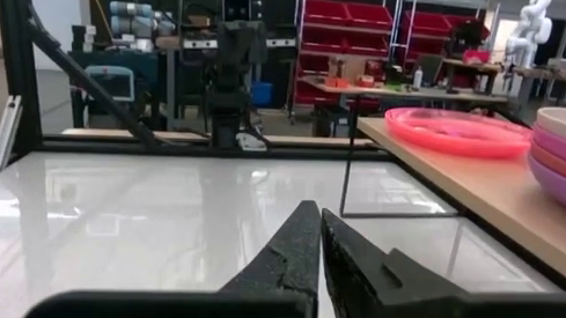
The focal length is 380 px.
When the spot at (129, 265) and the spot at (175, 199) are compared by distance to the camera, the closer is the spot at (129, 265).
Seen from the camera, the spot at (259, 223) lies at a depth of 19.4 inches.
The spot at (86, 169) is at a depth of 23.9 inches.
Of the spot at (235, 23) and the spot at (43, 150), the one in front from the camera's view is the spot at (235, 23).
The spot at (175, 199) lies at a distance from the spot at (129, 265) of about 6.3 inches.
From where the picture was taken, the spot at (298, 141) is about 33.3 inches away.
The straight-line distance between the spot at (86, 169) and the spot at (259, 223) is 12.7 inches.
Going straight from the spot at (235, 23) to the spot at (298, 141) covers 14.7 inches.
